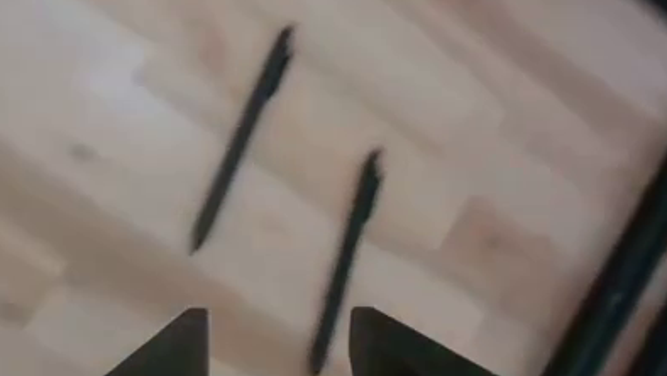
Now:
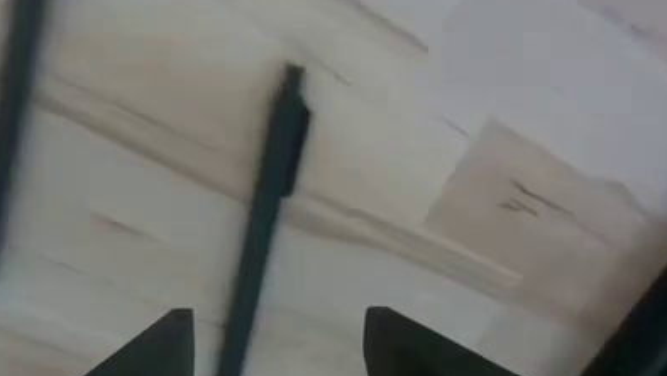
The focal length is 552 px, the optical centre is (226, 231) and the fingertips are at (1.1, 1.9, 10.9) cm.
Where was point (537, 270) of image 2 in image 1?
[508, 289]
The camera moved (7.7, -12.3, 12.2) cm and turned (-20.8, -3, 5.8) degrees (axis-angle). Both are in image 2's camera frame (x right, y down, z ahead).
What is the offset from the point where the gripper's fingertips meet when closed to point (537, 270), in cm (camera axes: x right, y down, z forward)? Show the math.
Same point in image 1: (508, 289)
Lens distortion: small
Without the rotation = (508, 289) rotated by (20.8, 3, -5.8) degrees = (552, 51)
Disparity in y = 51 - 270 = -219 px
Pixels from centre = 51 - 231 = -180 px
Depth = (focal length * move down - pixels from centre * move ahead) / disparity = (552 * (-12.3) - (-180) * 12.2) / (-219) = (-6789.6 - (-2196)) / (-219) = -4593.6 / (-219) = 21.0 cm
Right of the camera = (x - centre x) * depth / focal length = (537 - 226) * 21.0 / 552 = 11.8 cm
Down from the camera = (y - centre y) * depth / focal length = (270 - 231) * 21.0 / 552 = 1.5 cm
From the fingertips = (right, down, depth) - fingertips = (11.8, 1.5, 21.0) - (1.1, 1.9, 10.9) = (10.7, -0.4, 10.1) cm
Would closing now pinch that exact spot? no
